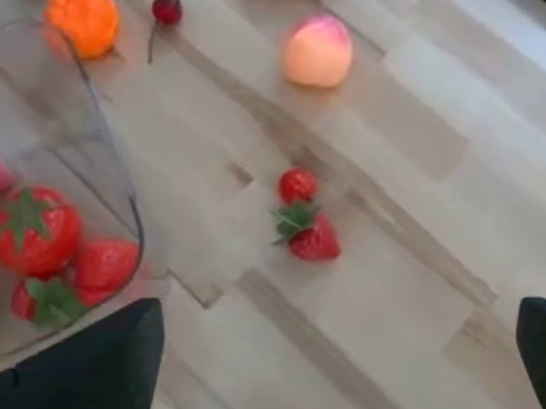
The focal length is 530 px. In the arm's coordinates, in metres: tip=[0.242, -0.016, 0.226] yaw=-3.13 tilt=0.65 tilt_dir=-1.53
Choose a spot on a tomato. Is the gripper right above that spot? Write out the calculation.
Tomato: at (34, 223)
Spot straight below the gripper: (331, 366)
Offset right in the image ≈ -0.176 m
Offset up in the image ≈ 0.080 m
Image right, in the arm's axes = (cos(yaw), sin(yaw)) = (cos(-3.13), sin(-3.13)) = (-1.000, -0.012)
Image up, in the arm's axes = (-sin(yaw), cos(yaw)) = (0.012, -1.000)
Move = offset right * image right + offset up * image up = -0.176 * (-1.000, -0.012) + 0.080 * (0.012, -1.000) = (0.177, -0.078) m
Goal = tip + move = (0.242, -0.016) + (0.177, -0.078) = (0.419, -0.094) m
Distance to move = sqrt(0.177^2 + (-0.078)^2) = 0.193 m
Lined up (within 0.02 m)? 0.193 >= 0.02, so no
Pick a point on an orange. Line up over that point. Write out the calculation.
Orange: at (79, 12)
Spot straight below the gripper: (331, 366)
Offset right in the image ≈ -0.175 m
Offset up in the image ≈ 0.242 m
Image right, in the arm's axes = (cos(yaw), sin(yaw)) = (cos(-3.13), sin(-3.13)) = (-1.000, -0.012)
Image up, in the arm's axes = (-sin(yaw), cos(yaw)) = (0.012, -1.000)
Move = offset right * image right + offset up * image up = -0.175 * (-1.000, -0.012) + 0.242 * (0.012, -1.000) = (0.178, -0.240) m
Goal = tip + move = (0.242, -0.016) + (0.178, -0.240) = (0.420, -0.256) m
Distance to move = sqrt(0.178^2 + (-0.240)^2) = 0.299 m
Lined up before the move (within 0.02 m)? 0.299 >= 0.02, so no
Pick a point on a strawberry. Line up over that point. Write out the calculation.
Strawberry: at (306, 231)
Spot straight below the gripper: (331, 366)
Offset right in the image ≈ -0.015 m
Offset up in the image ≈ 0.082 m
Image right, in the arm's axes = (cos(yaw), sin(yaw)) = (cos(-3.13), sin(-3.13)) = (-1.000, -0.012)
Image up, in the arm's axes = (-sin(yaw), cos(yaw)) = (0.012, -1.000)
Move = offset right * image right + offset up * image up = -0.015 * (-1.000, -0.012) + 0.082 * (0.012, -1.000) = (0.016, -0.082) m
Goal = tip + move = (0.242, -0.016) + (0.016, -0.082) = (0.258, -0.098) m
Distance to move = sqrt(0.016^2 + (-0.082)^2) = 0.084 m
Lined up before the move (within 0.02 m)? 0.084 >= 0.02, so no
